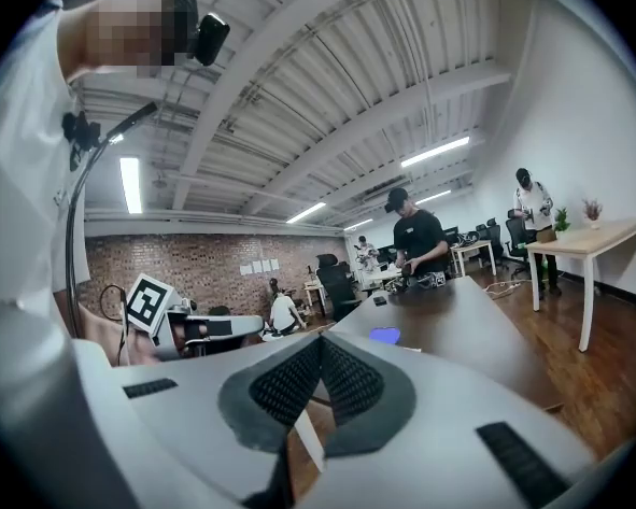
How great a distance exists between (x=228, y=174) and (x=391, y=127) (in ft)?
9.508

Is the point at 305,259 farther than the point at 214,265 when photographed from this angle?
Yes

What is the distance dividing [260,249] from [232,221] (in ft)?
3.473

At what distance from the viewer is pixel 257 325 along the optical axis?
21.0 cm

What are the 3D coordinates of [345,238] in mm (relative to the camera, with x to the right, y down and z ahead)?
(1066, -616, 6098)

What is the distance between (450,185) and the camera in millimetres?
4168

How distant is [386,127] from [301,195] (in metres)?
2.500

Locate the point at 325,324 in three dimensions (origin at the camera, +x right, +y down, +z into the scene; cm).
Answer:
(15.2, 141.6, 313.1)

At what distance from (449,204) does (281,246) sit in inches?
221.87

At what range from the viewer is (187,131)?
1376mm

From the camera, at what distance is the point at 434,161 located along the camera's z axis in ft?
10.639

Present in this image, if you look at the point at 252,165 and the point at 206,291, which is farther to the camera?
the point at 206,291

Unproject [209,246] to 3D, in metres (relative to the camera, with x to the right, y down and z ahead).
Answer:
(-2.427, -0.164, 3.232)

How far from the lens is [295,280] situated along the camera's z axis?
4.919 meters

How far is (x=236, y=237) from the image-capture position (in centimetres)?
380.0

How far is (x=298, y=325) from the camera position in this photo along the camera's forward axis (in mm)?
3232

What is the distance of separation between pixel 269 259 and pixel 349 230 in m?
3.107

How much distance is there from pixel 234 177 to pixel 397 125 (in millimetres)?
2974

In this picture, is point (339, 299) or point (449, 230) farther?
point (449, 230)

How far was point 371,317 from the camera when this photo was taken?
2.799 ft

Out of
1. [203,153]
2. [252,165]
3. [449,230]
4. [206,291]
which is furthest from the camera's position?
[449,230]

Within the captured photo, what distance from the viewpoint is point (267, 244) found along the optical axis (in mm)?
4475

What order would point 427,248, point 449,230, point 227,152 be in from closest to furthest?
point 427,248, point 227,152, point 449,230
